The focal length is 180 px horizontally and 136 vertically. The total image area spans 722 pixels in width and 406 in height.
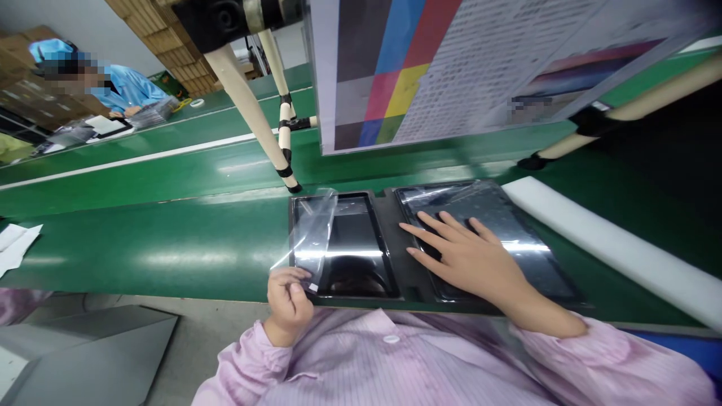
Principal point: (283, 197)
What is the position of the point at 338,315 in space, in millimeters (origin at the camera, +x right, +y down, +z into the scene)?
(103, 294, 331)

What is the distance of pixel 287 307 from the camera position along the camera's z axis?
0.244 meters

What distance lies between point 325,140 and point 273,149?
0.088 m

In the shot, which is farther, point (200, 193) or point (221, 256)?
point (200, 193)

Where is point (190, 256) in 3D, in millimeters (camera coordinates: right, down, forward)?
(-242, 200, 455)

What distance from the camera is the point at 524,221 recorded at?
28.5 centimetres

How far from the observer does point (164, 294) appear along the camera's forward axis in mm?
426

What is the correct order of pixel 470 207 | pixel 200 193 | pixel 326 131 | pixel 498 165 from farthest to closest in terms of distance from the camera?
pixel 200 193 > pixel 498 165 > pixel 470 207 > pixel 326 131

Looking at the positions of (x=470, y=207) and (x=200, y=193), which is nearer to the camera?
(x=470, y=207)

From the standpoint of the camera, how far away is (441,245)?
0.877 ft

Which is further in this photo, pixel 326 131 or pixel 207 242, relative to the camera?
pixel 207 242

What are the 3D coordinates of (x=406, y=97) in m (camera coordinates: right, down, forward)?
(0.135, -0.149, 0.194)

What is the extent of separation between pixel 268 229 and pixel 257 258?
85 millimetres

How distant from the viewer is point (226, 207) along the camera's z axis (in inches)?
19.50

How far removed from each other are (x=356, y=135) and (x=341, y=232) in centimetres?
147.0

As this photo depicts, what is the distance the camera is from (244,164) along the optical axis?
1.978 ft

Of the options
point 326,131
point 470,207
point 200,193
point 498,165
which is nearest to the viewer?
point 326,131

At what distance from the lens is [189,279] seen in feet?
1.372

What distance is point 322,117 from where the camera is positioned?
21.6 centimetres

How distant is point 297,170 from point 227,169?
0.840ft

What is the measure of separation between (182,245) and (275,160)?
0.407 metres

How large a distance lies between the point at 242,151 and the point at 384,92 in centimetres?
53.9

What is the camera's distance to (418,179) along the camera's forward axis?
0.403 metres
